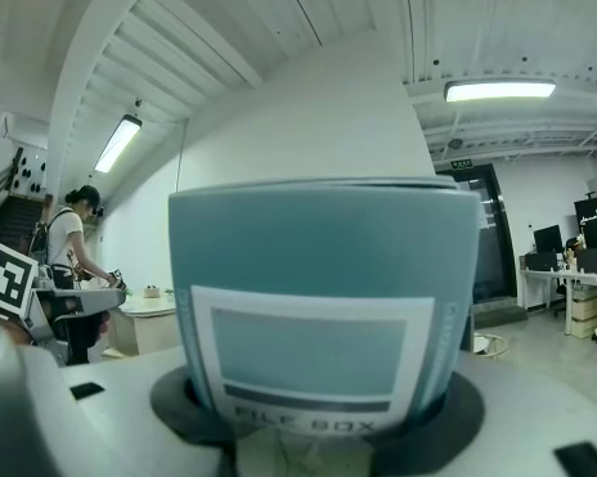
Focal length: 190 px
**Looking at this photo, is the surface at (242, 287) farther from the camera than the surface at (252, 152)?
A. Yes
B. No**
B. No

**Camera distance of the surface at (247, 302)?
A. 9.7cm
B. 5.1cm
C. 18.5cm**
B. 5.1cm

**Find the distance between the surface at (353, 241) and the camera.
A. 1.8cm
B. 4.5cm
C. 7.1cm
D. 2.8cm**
B. 4.5cm

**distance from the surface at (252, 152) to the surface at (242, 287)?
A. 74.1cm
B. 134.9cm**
B. 134.9cm

